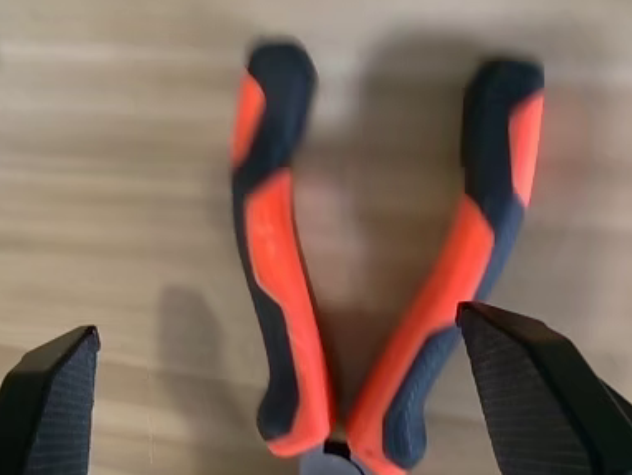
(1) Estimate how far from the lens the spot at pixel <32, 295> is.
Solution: 7.3 in
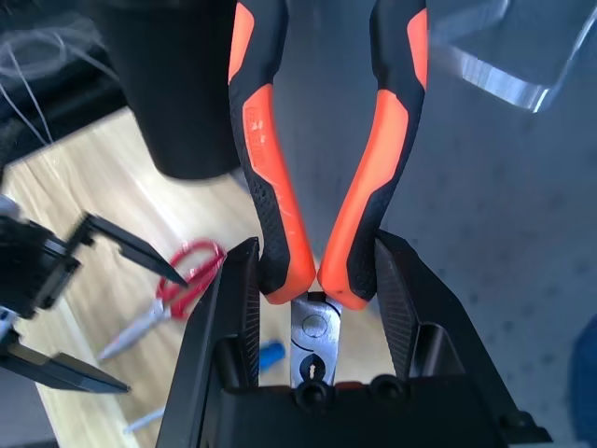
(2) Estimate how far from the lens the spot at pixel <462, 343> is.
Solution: 3.0 in
